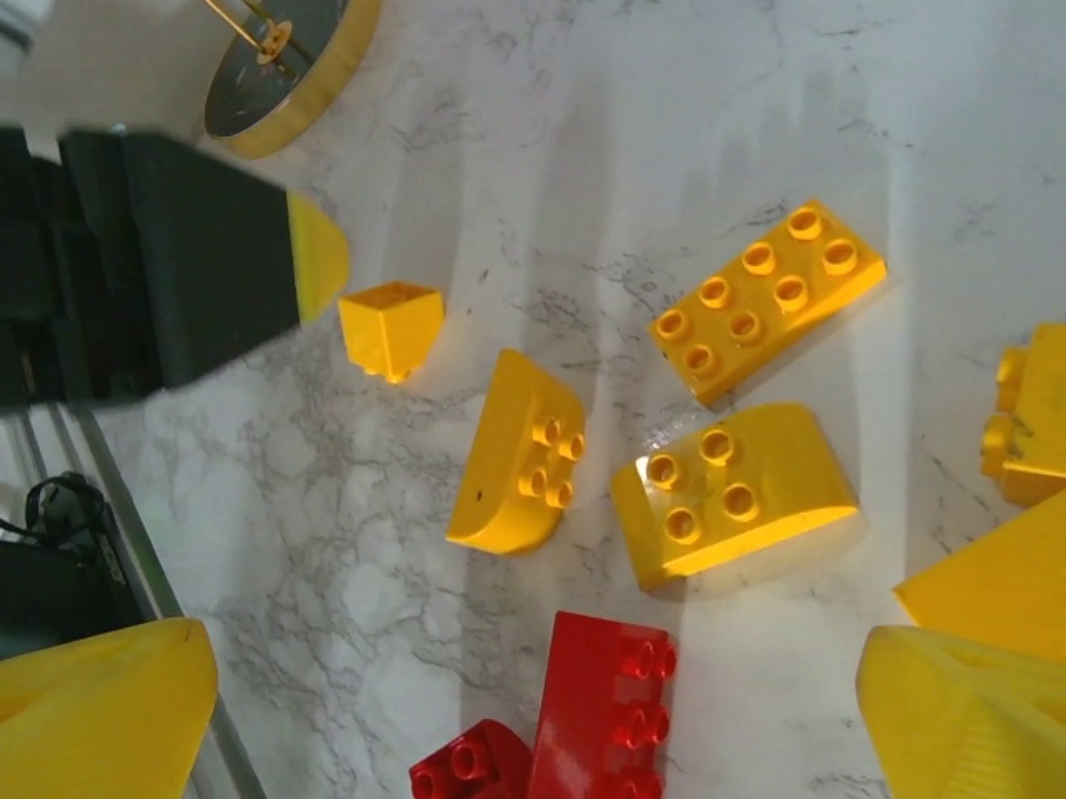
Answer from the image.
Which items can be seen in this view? Several yellow toy bricks, two red toy bricks, a round gold-rimmed object, yellow gripper fingers and some dark equipment are visible on or around a pale surface.
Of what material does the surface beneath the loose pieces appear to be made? It appears to be marble or a marble-patterned material.
How long is the long yellow brick near (765, 300) at its longest point? [cm] Answer in JSON. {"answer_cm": 6.3}
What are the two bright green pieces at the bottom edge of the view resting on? Those pieces are red, not green.
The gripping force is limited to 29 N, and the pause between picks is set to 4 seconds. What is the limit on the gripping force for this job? The gripping force is limited to 29 N.
